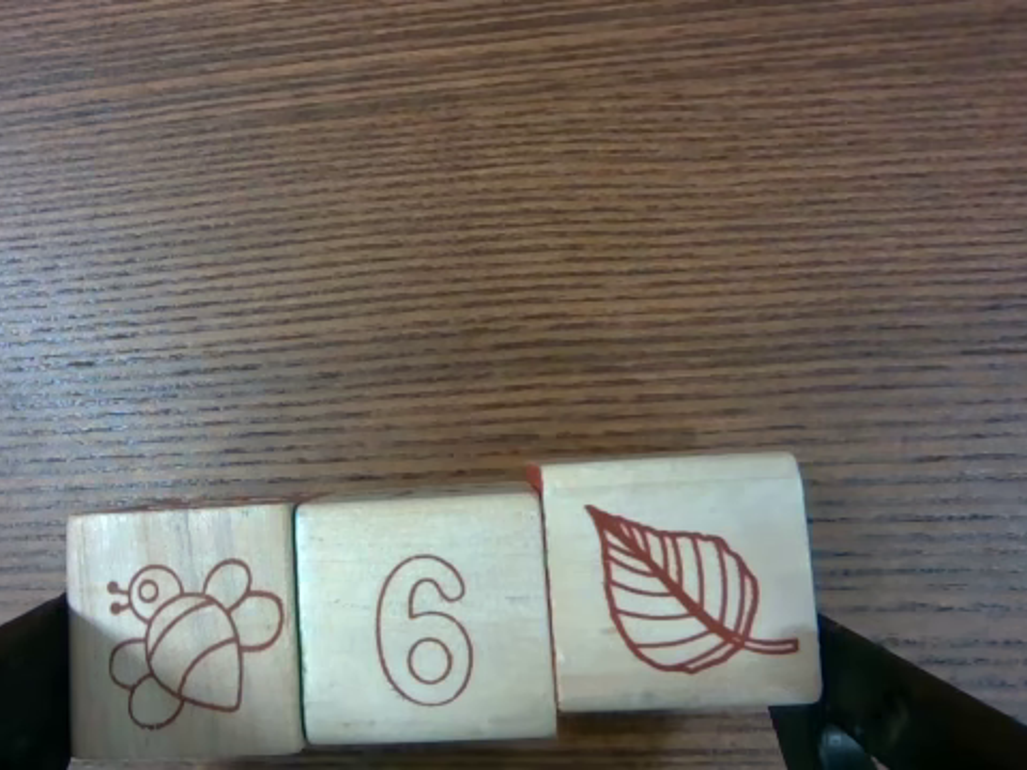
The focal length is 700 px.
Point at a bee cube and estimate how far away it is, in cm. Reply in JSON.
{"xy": [176, 574], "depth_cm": 8.3}
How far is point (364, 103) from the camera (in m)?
0.12
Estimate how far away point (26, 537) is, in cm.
11.9
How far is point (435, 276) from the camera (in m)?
0.12
